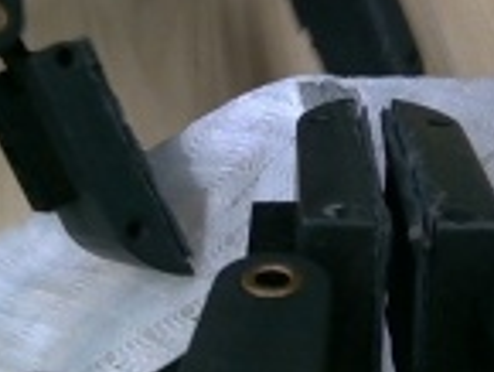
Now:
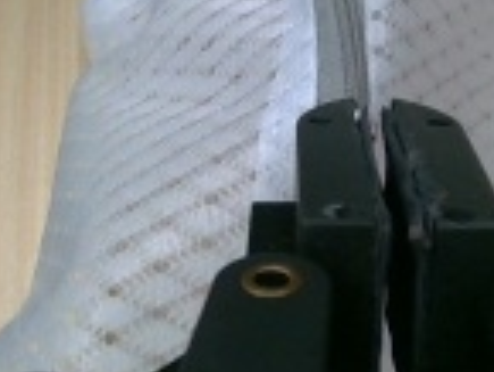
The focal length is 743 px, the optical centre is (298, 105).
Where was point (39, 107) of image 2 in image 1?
out of view
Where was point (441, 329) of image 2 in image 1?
on the gripper
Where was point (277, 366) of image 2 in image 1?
on the gripper
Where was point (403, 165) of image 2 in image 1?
on the gripper
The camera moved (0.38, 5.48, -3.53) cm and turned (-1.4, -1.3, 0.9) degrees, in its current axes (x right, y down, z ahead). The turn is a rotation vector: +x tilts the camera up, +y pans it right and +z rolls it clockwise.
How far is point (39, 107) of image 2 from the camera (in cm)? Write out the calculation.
In image 1: out of view, so can't triangulate
Depth ≈ 20.2 cm
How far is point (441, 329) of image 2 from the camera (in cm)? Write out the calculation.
In image 1: it moves with the camera, so can't triangulate
Depth ≈ 7.3 cm
